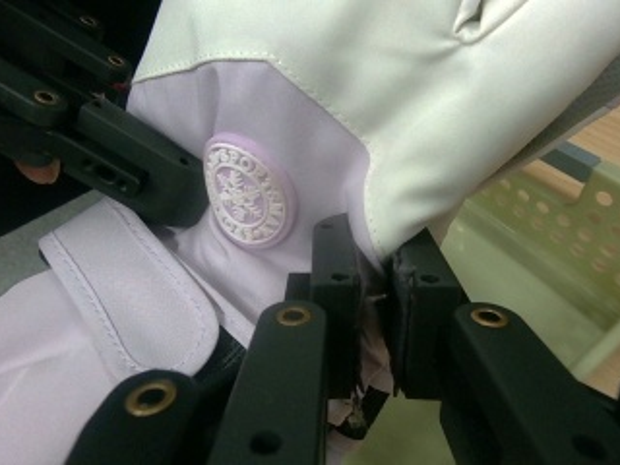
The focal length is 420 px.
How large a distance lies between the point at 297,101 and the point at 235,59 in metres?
0.02

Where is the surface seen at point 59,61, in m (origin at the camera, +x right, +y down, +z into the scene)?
(-0.084, -0.058, 0.144)

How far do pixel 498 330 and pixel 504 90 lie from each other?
1.64 inches

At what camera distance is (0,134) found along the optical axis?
110mm

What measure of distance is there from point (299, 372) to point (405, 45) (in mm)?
63

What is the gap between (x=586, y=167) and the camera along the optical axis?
0.742 feet

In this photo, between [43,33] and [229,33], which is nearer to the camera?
[229,33]

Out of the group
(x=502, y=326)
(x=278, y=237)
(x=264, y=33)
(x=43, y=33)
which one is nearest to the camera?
(x=502, y=326)

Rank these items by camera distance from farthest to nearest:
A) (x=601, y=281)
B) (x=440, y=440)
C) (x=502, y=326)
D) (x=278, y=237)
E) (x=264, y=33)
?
(x=601, y=281), (x=440, y=440), (x=278, y=237), (x=264, y=33), (x=502, y=326)

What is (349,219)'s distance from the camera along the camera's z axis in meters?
0.10

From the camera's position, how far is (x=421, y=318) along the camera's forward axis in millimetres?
76

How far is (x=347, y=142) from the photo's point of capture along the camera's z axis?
94 millimetres

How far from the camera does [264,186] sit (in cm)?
10.1

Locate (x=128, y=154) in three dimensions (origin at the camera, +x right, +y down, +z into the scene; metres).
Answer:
(-0.045, -0.020, 0.107)

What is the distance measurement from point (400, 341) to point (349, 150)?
0.140 feet

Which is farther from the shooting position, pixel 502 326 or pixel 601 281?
pixel 601 281

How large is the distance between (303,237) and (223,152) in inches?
1.17

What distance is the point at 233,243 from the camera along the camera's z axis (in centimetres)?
12.1

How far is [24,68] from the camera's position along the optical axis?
0.14 m

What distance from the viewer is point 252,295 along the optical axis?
0.12 meters

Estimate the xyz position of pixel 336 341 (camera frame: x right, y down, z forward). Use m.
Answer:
(0.005, 0.020, 0.076)

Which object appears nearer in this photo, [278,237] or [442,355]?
[442,355]

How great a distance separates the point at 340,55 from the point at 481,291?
23.2cm
